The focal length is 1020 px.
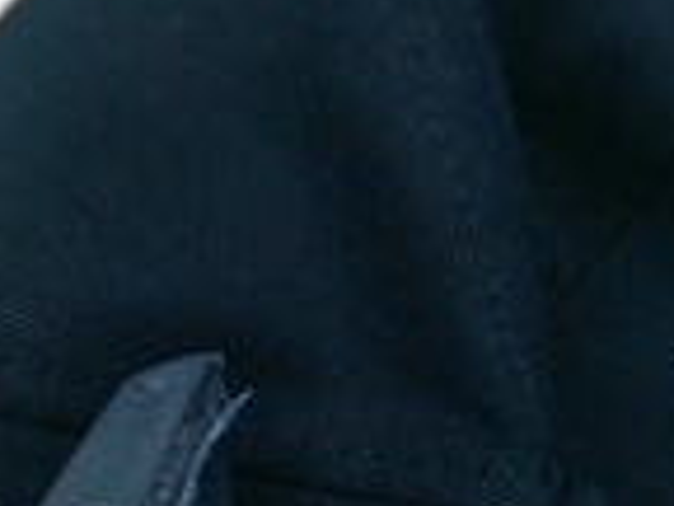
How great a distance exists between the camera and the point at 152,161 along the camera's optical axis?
0.12m

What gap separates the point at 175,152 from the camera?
119 mm

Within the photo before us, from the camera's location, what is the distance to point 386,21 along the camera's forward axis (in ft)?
0.40

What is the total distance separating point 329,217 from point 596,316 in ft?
0.19

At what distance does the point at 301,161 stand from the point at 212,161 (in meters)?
0.01

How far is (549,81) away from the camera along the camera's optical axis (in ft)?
0.52

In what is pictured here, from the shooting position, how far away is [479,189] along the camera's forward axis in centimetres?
11.7

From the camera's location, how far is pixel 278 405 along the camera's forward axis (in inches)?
4.34

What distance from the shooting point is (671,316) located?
15.4 centimetres

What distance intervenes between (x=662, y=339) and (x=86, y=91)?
91 mm

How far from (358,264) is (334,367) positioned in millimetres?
12

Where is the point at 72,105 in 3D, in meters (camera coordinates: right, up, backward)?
(-0.030, 0.016, -0.118)

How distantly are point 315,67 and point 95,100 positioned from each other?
0.083 feet

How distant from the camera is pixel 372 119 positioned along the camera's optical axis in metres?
0.12

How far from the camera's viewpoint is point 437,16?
12.3cm

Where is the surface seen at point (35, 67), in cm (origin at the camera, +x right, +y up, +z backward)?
(-3.4, 2.1, -11.9)

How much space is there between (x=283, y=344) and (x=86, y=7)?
1.81 inches

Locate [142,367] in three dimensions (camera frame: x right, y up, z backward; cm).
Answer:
(-2.1, -1.2, -10.9)
